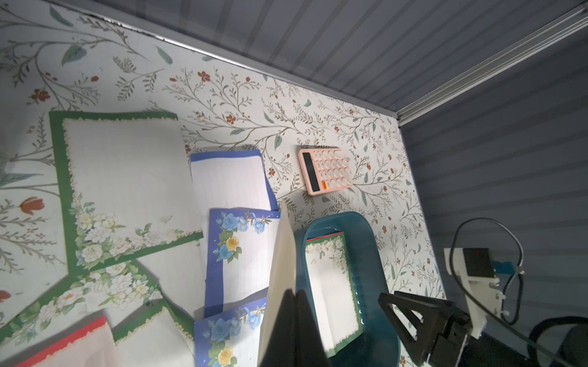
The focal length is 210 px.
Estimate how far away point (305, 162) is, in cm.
39.0
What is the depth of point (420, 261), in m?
0.55
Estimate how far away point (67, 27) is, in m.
0.25
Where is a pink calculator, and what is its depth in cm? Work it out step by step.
Location: (326, 169)
Edge pixels: (320, 147), (330, 192)
Apparent size = sqrt((330 - 320)**2 + (192 - 147)**2) = 46 px
Real size ~ 8.8 cm
Distance = focal length * real size / apparent size = 210 * 8.8 / 46 = 40.2 cm
